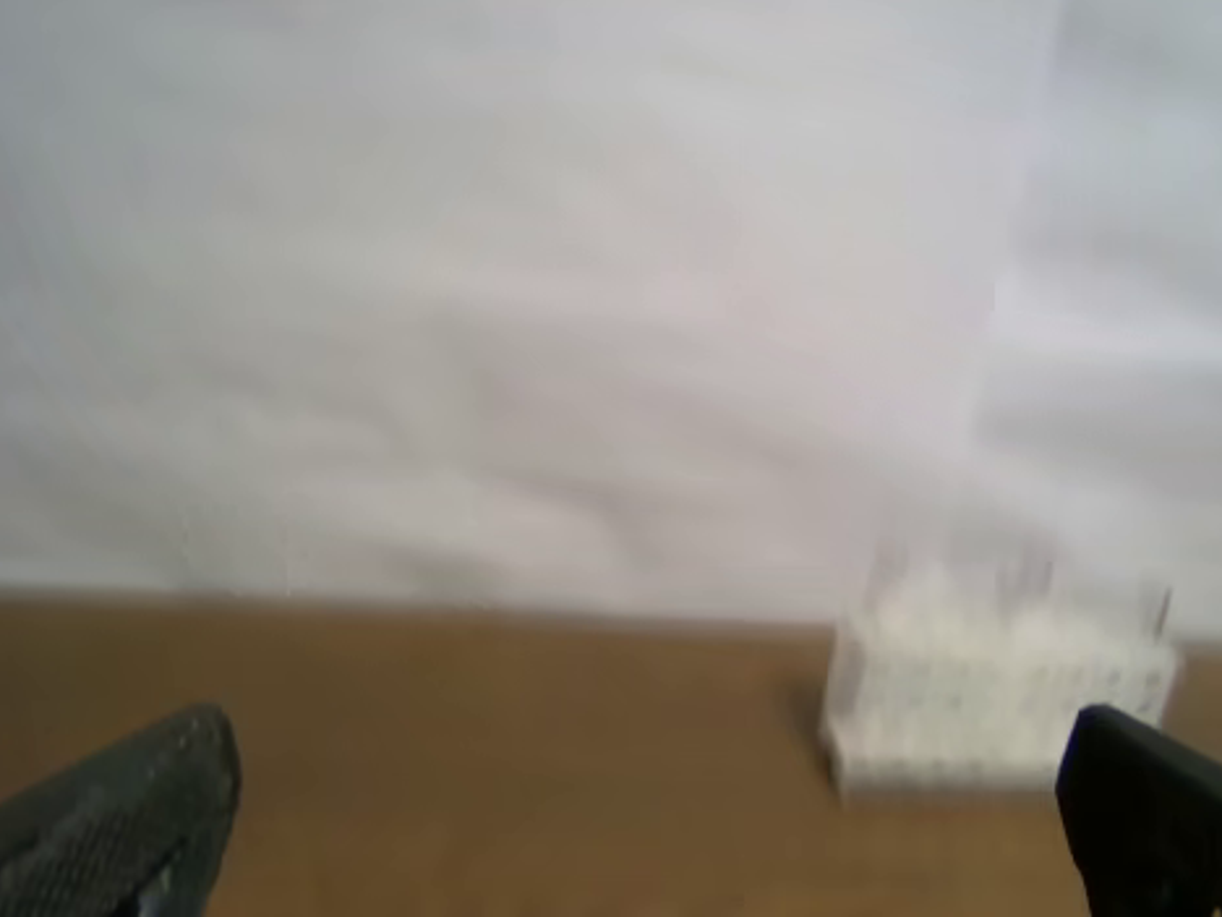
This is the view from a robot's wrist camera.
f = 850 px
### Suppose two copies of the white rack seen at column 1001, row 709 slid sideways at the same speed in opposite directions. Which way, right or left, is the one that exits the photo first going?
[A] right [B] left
A

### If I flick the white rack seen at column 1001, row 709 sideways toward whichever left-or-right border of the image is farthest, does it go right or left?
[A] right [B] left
B

